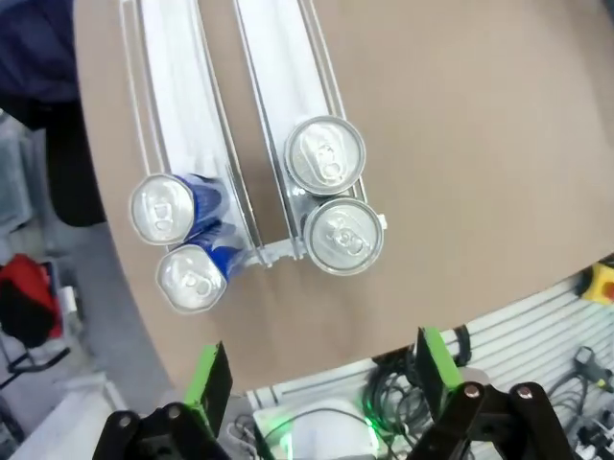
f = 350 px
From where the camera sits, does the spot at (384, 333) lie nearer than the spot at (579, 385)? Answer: Yes.
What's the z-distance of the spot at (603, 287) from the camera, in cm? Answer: The camera is 51.5cm from the spot at (603, 287).
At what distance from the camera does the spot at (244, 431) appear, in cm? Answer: The camera is 136.6cm from the spot at (244, 431).
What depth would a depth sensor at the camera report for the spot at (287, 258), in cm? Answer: 38.5cm from the camera.
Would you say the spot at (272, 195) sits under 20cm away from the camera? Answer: No.
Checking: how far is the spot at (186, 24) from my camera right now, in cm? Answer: It's about 32.4cm away.
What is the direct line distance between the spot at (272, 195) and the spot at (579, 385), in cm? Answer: approx 84.1cm
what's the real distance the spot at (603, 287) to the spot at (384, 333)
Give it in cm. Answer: I'd say 50.2cm.
